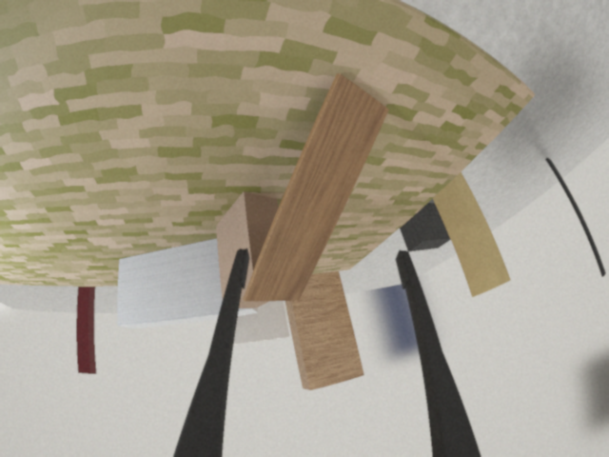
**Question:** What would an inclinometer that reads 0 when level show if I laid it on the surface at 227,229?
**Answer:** 90°

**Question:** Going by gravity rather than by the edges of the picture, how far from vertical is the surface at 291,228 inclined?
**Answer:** 56°

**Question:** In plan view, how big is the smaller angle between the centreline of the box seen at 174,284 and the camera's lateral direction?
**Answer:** 3°

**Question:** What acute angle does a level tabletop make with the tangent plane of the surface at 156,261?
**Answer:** 90°

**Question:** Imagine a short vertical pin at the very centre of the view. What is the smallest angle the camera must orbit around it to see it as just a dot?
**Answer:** 64°

